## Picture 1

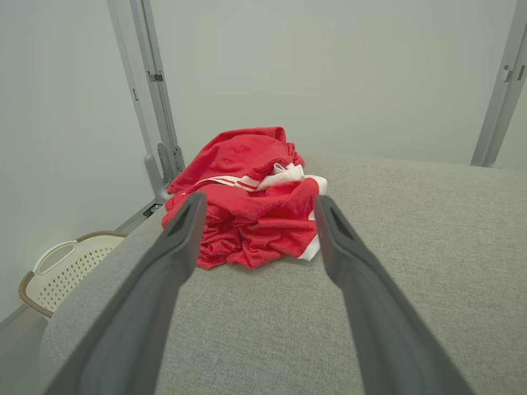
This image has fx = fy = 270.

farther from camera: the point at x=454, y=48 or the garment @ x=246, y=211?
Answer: the point at x=454, y=48
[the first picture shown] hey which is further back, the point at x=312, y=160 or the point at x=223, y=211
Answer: the point at x=312, y=160
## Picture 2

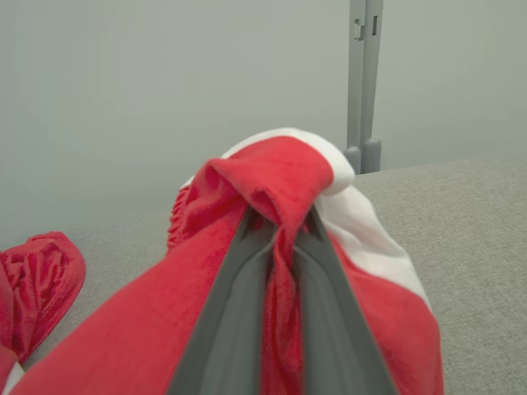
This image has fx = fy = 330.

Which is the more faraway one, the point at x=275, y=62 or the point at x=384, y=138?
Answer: the point at x=384, y=138
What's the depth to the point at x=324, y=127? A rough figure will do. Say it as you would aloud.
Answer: six hundred forty-nine millimetres
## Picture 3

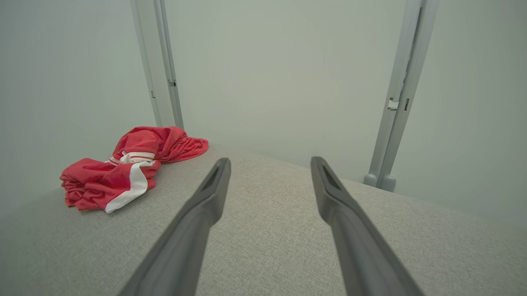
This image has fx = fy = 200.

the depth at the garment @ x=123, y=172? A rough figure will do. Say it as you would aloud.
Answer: three hundred twenty-nine millimetres
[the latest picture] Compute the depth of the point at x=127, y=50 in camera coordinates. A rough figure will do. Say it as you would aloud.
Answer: eight hundred fourteen millimetres
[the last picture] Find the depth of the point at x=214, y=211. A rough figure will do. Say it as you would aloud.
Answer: eighty-two millimetres
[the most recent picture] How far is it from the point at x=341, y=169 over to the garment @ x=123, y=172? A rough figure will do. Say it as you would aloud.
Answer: six hundred forty millimetres
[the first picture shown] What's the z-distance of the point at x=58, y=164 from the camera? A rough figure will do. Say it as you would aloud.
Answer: five hundred ninety-two millimetres
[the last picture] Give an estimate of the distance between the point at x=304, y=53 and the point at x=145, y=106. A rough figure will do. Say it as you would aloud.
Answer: seven hundred forty-one millimetres
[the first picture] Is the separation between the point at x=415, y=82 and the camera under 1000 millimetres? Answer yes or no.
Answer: yes
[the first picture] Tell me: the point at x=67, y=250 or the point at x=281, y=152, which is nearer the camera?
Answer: the point at x=281, y=152
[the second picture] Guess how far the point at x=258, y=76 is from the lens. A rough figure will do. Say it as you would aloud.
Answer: five hundred seventy-one millimetres
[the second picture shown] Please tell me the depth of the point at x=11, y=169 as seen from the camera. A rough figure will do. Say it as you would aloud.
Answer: five hundred ninety-eight millimetres
